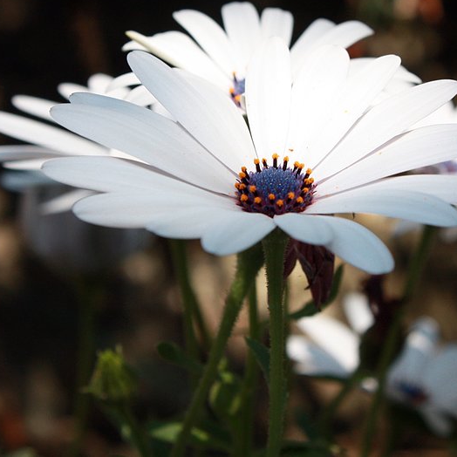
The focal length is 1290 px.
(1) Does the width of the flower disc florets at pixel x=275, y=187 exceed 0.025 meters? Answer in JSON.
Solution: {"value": false}
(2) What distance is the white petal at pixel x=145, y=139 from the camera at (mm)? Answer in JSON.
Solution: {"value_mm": 181}
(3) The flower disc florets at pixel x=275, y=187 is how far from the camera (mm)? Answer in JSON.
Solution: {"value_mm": 194}
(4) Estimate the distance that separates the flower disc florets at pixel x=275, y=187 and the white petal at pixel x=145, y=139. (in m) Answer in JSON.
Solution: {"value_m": 0.024}
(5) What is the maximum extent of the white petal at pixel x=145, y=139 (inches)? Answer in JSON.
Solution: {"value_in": 1.1}
